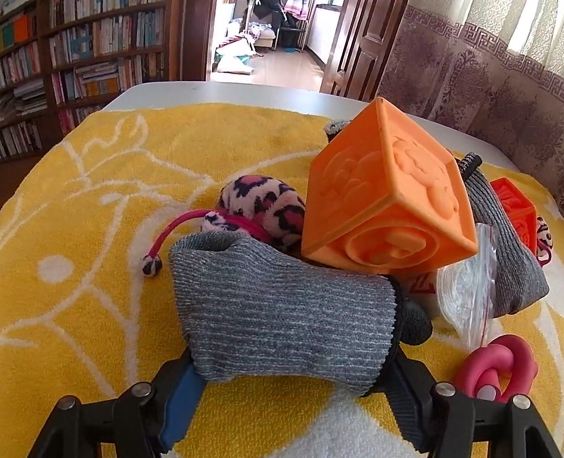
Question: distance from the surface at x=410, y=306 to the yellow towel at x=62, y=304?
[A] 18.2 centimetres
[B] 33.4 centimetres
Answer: [A] 18.2 centimetres

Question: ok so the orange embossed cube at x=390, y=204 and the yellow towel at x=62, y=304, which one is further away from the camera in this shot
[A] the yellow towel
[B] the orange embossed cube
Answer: [A] the yellow towel

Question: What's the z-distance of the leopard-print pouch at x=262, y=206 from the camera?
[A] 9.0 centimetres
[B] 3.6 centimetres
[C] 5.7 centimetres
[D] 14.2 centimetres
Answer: [D] 14.2 centimetres

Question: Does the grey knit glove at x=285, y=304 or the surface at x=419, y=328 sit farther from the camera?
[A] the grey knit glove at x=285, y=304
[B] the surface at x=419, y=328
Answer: [B] the surface at x=419, y=328

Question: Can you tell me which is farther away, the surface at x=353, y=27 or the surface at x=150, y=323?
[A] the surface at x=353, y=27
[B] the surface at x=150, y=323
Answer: [A] the surface at x=353, y=27

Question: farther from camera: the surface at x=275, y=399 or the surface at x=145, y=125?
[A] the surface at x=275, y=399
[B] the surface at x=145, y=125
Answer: [B] the surface at x=145, y=125

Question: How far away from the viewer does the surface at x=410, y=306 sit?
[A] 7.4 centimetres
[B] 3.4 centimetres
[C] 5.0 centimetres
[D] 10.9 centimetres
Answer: [D] 10.9 centimetres

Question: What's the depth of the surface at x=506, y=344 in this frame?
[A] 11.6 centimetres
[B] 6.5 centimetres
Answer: [A] 11.6 centimetres

